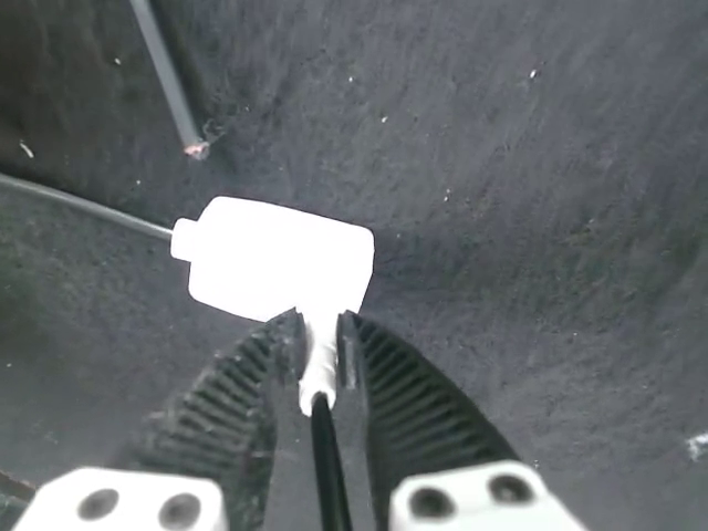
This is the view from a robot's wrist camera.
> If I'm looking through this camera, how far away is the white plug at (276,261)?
~0.147 metres
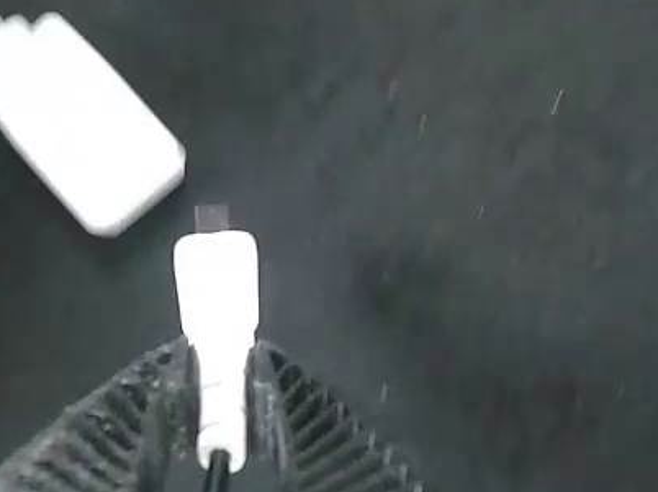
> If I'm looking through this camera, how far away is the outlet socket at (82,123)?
~0.184 metres
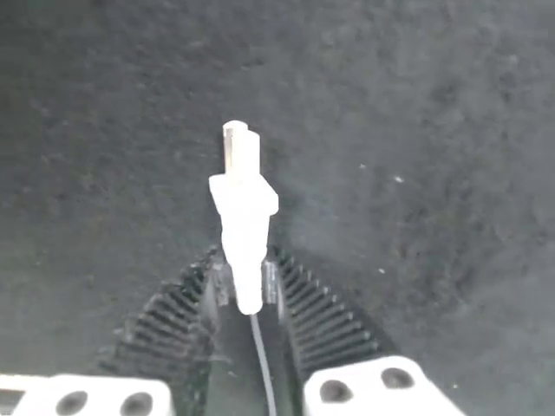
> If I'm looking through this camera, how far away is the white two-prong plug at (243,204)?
~0.108 metres
